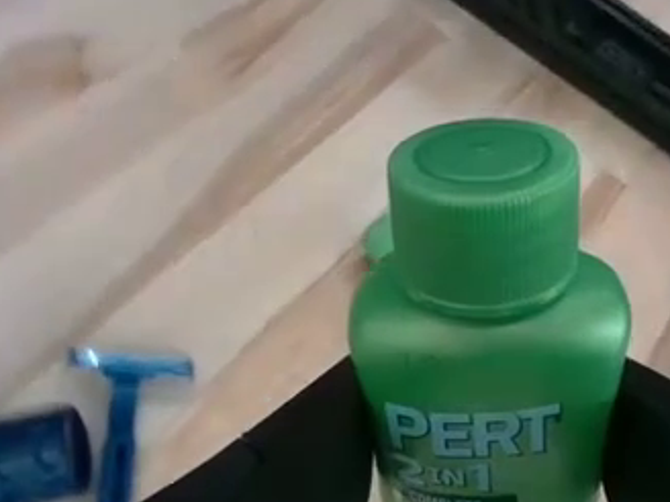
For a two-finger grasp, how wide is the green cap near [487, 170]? 2.3 cm wide.
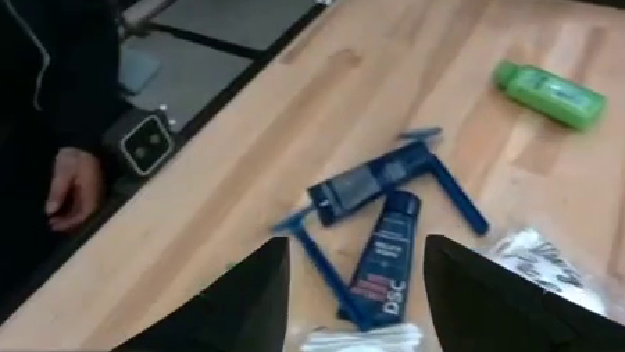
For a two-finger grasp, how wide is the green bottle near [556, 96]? 3.5 cm wide.
